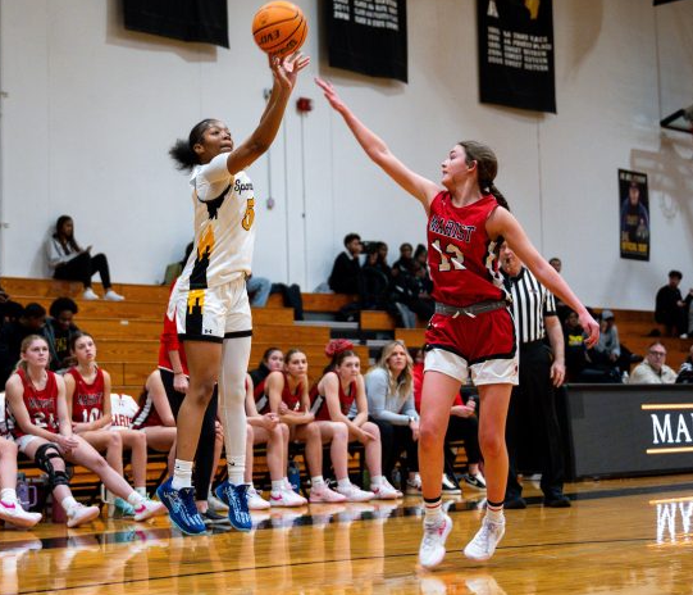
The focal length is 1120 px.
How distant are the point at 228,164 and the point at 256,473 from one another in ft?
16.7

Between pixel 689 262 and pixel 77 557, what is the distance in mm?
17129

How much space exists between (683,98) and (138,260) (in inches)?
441

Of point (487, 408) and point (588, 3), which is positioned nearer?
point (487, 408)

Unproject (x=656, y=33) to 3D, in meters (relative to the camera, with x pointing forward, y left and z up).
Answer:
(19.88, -5.52, 4.68)

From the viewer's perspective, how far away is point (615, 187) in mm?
19047

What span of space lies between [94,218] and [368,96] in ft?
15.1

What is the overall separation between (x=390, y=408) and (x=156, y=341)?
3.16 metres

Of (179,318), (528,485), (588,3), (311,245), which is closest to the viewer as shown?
(179,318)

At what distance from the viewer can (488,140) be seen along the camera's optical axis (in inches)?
678

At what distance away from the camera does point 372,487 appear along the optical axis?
8731 millimetres

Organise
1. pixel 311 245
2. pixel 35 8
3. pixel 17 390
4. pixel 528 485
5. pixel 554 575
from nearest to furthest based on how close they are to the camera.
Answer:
pixel 554 575 < pixel 17 390 < pixel 528 485 < pixel 35 8 < pixel 311 245

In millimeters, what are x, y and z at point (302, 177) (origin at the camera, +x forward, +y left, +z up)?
(15293, 594, 1634)

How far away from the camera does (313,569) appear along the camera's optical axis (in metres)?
4.11

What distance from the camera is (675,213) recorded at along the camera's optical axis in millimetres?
19996

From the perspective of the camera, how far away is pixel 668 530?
17.4 ft

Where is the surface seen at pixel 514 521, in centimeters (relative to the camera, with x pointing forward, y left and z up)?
(609, -92, -122)

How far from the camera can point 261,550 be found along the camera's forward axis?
478cm

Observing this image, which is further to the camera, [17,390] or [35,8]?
[35,8]

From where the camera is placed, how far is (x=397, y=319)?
14577 millimetres

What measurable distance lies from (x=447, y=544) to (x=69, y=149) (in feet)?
31.2

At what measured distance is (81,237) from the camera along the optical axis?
1328cm

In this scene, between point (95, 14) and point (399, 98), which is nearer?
point (95, 14)
